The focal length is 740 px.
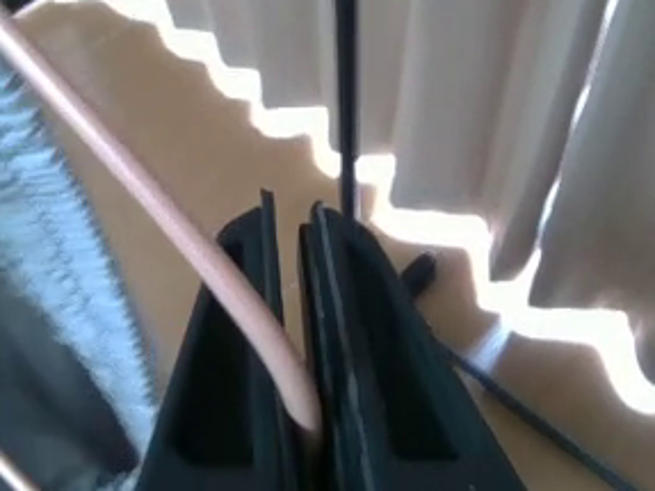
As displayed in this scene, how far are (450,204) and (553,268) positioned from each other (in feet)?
0.59

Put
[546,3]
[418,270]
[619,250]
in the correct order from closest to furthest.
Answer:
[546,3], [619,250], [418,270]

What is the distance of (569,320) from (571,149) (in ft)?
1.17

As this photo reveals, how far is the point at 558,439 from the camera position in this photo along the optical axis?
112.4 centimetres

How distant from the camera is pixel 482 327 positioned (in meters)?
1.24

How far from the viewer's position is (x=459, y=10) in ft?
2.93

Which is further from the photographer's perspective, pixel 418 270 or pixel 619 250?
pixel 418 270

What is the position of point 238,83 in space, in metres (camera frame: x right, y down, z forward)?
(-0.180, -0.327, 1.502)

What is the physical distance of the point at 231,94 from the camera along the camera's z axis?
5.160 feet

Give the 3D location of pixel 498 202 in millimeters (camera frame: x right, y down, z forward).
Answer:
(239, -60, 1086)

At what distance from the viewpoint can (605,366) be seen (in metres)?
1.18

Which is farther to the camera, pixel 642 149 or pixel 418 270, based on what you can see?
pixel 418 270

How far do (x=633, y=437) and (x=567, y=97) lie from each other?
0.54 metres

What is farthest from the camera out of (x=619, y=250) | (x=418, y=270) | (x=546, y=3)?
(x=418, y=270)

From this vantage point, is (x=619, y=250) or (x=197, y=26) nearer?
(x=619, y=250)

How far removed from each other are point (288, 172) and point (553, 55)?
70.1cm

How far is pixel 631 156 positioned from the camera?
2.954 feet

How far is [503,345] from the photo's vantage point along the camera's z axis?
1223 millimetres

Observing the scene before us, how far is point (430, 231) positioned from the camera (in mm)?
1299

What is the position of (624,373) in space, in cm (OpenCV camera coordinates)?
(44.1, 19.3, 116.1)

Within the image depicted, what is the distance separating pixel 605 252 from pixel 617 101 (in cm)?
25.6

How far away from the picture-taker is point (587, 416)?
114.7cm

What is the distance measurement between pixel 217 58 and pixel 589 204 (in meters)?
0.81
